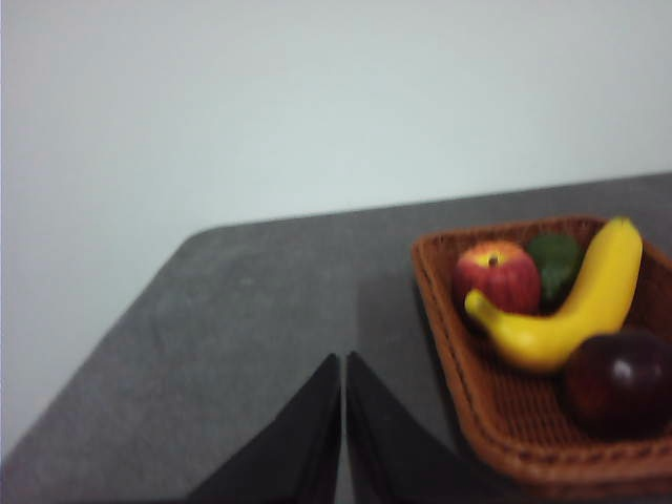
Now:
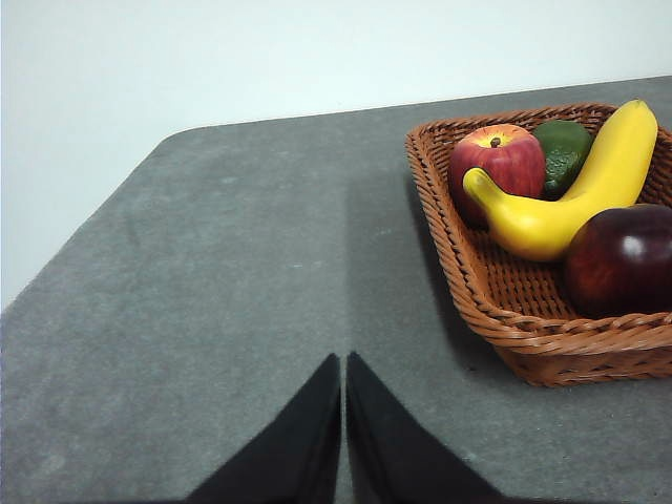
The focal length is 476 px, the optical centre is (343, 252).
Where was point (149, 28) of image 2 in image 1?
[177, 142]
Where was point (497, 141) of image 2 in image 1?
[494, 261]
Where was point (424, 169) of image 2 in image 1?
[429, 282]
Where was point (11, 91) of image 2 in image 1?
[46, 196]
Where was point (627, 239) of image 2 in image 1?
[617, 366]
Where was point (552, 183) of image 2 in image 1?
[548, 294]
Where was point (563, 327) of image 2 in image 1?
[560, 456]
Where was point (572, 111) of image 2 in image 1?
[564, 223]
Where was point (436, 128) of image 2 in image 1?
[439, 239]
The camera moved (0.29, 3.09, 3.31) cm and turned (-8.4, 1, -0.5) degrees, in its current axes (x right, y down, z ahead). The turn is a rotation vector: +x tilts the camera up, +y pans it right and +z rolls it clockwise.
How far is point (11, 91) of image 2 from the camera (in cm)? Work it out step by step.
Same point in image 1: (46, 196)
Lens distortion: small
Corrected for the turn = (46, 196) rotated by (8.4, -1, 0.5) degrees = (26, 120)
Shift in y = 120 − 91 = 29 px
Pixels from centre = 120 − 252 = -132 px
Depth = (focal length × move down − pixels from centre × move ahead) / shift = (476 × 3.09 − (-132) × 3.31) / 29 = (1470.84 − (-436.92)) / 29 = 1907.76 / 29 = 65.8 cm
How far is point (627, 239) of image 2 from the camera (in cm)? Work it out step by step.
Same point in image 1: (617, 366)
Lens distortion: small
Corrected for the turn = (617, 366) rotated by (8.4, -1, 0.5) degrees = (599, 296)
Shift in y = 296 − 239 = 57 px
Pixels from centre = 296 − 252 = 44 px
Depth = (focal length × move down − pixels from centre × move ahead) / shift = (476 × 3.09 − 44 × 3.31) / 57 = (1470.84 − 145.64) / 57 = 1325.2 / 57 = 23.2 cm
